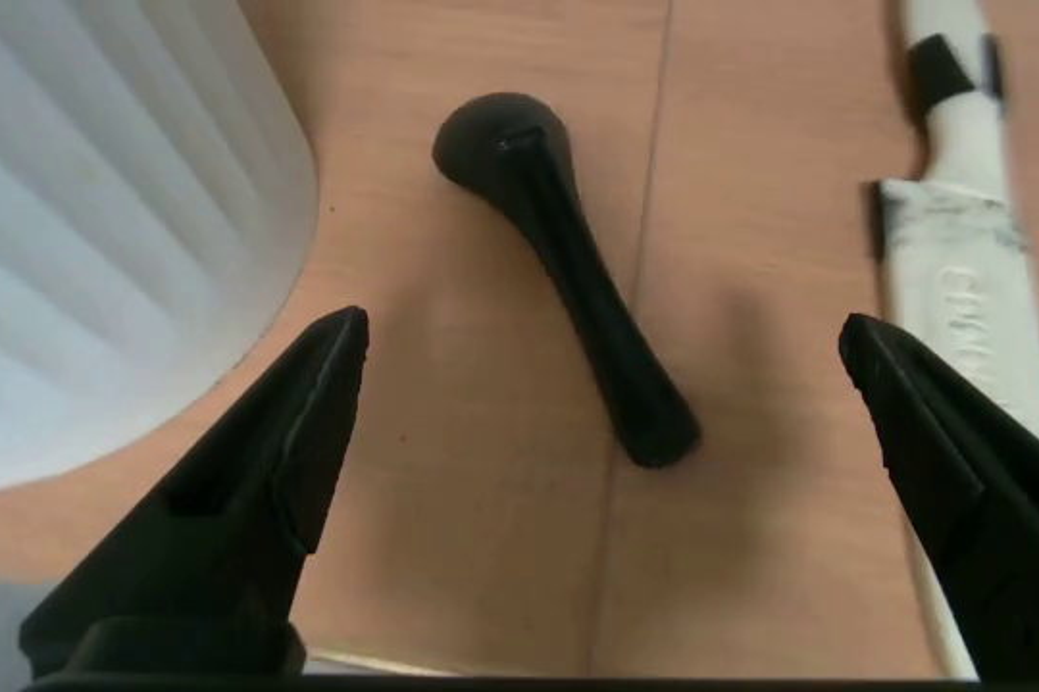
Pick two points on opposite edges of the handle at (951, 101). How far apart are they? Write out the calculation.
True size ≈ 3.4 cm
Opposite edges: (921, 105), (1003, 95)
Size in the image = √((1003 - 921)² + (105 - 95)²) = 83 px
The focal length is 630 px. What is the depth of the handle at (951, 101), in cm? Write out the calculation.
Depth = focal length × true size / size in the image = 630 × 3.4 / 83 = 25.8 cm
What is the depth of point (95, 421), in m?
0.173
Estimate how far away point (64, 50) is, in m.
0.113
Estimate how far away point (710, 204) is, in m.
0.256
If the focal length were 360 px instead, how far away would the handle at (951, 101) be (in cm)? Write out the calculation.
Depth = focal length × true size / size in the image = 360 × 3.4 / 83 = 14.7 cm
